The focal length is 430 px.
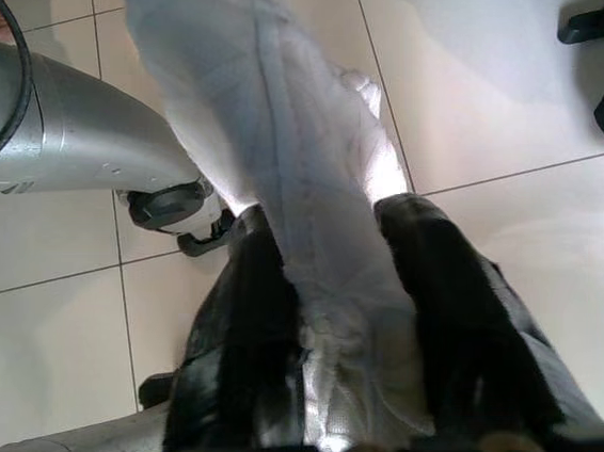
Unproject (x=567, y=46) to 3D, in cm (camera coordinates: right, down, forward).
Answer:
(51.6, -35.0, 80.3)

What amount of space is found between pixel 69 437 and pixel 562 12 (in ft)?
3.38

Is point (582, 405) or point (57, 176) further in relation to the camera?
point (57, 176)

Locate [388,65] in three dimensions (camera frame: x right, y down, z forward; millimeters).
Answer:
(170, -315, 824)

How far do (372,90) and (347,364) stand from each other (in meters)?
0.08

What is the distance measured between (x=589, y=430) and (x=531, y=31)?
0.96 m

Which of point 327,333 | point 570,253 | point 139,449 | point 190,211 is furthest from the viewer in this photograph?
point 570,253

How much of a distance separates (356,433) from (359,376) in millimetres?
10

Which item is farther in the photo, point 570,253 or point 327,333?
point 570,253

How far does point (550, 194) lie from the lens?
726 mm

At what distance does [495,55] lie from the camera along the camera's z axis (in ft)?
2.66

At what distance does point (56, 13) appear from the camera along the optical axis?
92.6cm

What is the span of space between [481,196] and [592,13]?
1.398ft

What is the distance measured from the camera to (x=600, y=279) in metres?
0.68

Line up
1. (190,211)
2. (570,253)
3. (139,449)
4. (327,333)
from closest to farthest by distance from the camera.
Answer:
1. (327,333)
2. (139,449)
3. (190,211)
4. (570,253)

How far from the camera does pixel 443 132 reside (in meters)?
0.78

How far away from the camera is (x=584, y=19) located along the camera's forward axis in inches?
30.91

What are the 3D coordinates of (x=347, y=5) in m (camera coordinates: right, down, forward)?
(0.094, -0.457, 0.872)

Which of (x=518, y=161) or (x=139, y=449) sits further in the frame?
(x=518, y=161)

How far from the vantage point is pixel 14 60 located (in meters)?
0.26

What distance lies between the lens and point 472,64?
810 mm

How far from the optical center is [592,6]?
82.1cm

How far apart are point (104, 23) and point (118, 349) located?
66.2cm
